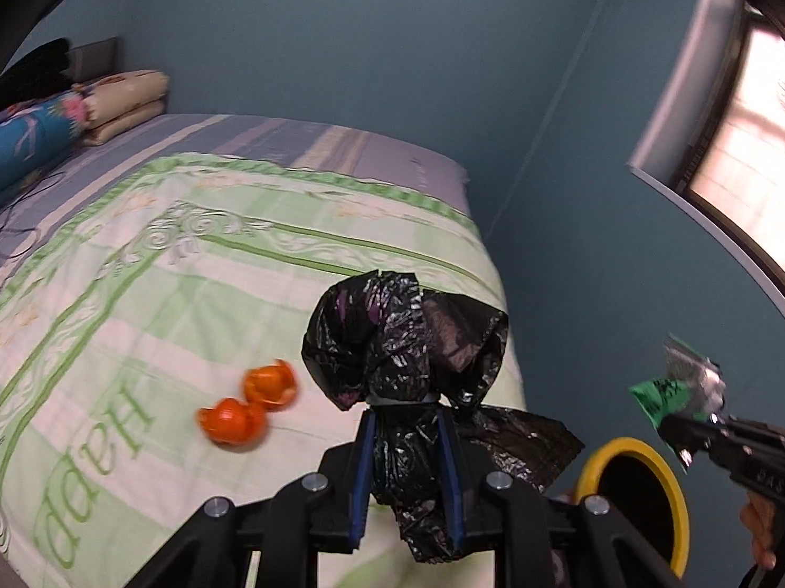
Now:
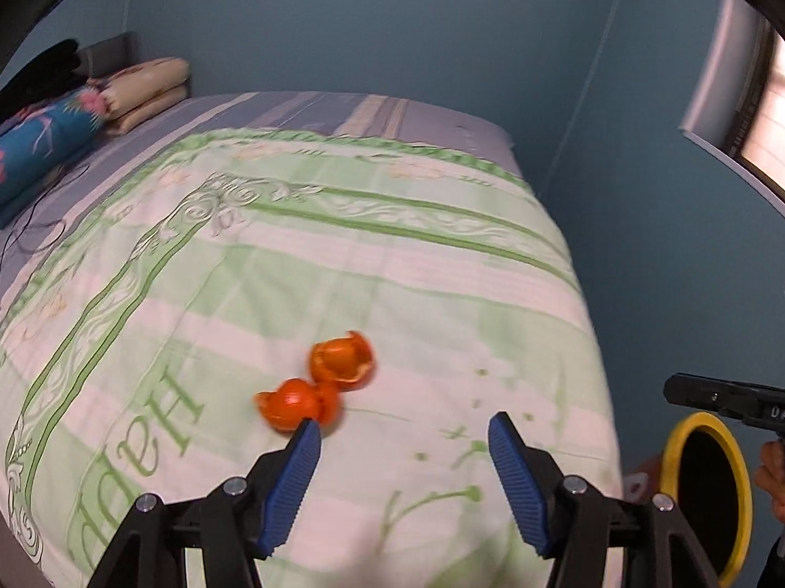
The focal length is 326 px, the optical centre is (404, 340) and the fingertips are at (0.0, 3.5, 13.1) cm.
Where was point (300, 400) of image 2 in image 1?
[232, 416]
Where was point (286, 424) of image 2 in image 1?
[221, 436]
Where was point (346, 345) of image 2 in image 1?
[274, 372]
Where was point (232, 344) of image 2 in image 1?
[181, 365]
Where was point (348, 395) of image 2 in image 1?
[273, 414]
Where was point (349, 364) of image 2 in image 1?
[276, 388]
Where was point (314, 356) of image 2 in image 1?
[247, 380]
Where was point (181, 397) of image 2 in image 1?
[135, 409]
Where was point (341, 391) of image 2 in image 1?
[268, 411]
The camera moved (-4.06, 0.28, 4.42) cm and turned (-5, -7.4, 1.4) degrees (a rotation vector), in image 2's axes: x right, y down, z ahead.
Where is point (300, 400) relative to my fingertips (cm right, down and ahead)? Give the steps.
In image 1: (232, 416)
Lens distortion: too large to triangulate
Estimated depth ≈ 24.8 cm
Right of the camera ≈ -8.3 cm
Down from the camera ≈ 4.8 cm
From the fingertips = (right, down, depth) - fingertips = (-8.3, 4.8, 24.8) - (0.0, 3.5, 13.1) = (-8.3, 1.3, 11.7) cm
If I closed now, would that point be between the fingertips? no
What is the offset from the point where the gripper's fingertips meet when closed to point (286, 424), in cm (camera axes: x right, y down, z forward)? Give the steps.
In image 1: (221, 436)
Lens distortion: too large to triangulate
Estimated depth ≈ 24.6 cm
Right of the camera ≈ -9.5 cm
Down from the camera ≈ 6.9 cm
From the fingertips = (right, down, depth) - fingertips = (-9.5, 6.9, 24.6) - (0.0, 3.5, 13.1) = (-9.5, 3.4, 11.5) cm
If I closed now, would that point be between the fingertips? no
